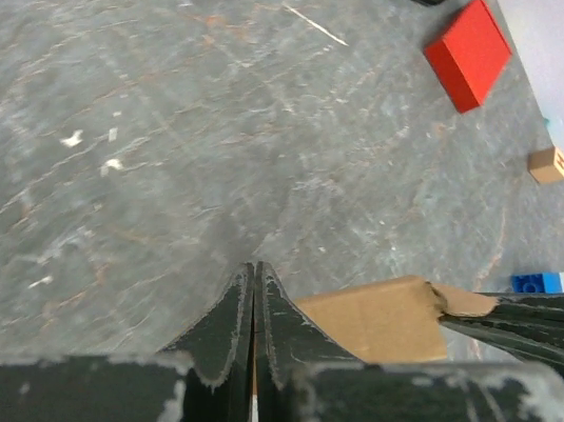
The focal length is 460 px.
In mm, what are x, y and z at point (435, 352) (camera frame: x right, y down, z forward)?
(49, 45, 148)

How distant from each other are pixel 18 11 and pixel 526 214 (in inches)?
21.19

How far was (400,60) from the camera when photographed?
445 mm

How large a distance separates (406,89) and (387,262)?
0.572ft

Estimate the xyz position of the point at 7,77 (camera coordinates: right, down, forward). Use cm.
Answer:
(-14.0, -6.9, 22.6)

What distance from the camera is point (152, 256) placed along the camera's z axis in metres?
0.254

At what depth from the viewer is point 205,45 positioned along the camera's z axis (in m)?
0.307

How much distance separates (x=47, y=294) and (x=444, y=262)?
335mm

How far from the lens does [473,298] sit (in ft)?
0.517

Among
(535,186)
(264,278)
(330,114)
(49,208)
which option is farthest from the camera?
(535,186)

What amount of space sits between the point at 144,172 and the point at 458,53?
35.5 cm

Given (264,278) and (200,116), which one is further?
(200,116)

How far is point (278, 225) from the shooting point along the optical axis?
314mm

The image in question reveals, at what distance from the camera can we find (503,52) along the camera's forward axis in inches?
20.93

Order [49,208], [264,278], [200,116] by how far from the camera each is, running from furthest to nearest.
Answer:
[200,116]
[49,208]
[264,278]

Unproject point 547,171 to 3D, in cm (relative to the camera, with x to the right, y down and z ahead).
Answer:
(31.8, -4.8, 56.0)

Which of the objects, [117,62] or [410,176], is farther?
[410,176]

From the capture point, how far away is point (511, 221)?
0.518 metres

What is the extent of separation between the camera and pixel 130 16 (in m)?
0.275

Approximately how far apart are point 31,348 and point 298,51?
27.8cm

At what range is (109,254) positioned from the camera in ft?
0.787

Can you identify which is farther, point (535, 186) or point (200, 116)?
point (535, 186)

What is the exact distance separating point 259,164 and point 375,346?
190 mm
